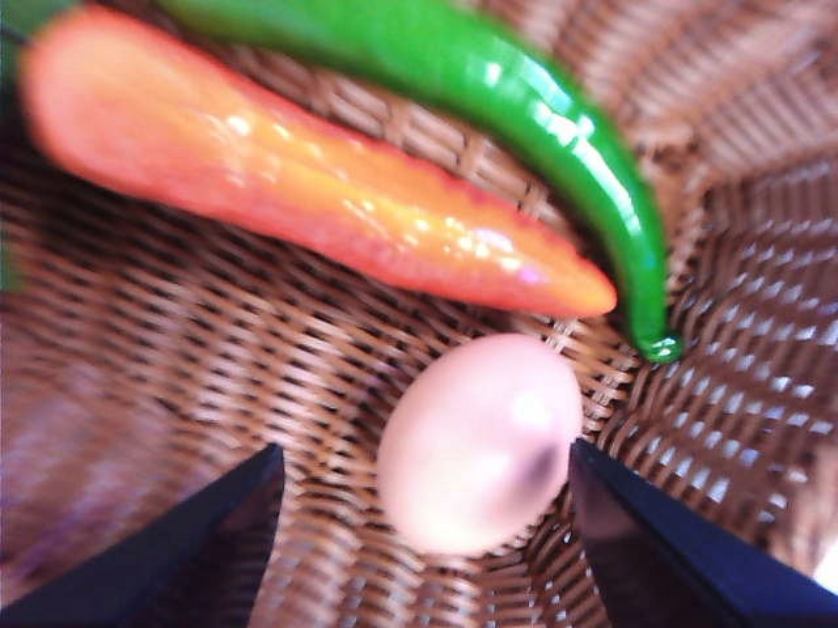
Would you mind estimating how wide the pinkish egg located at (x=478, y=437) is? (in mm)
45 mm
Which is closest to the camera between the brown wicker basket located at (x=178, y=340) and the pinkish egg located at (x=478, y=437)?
the pinkish egg
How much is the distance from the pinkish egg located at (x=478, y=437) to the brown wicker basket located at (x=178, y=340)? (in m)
0.094 m
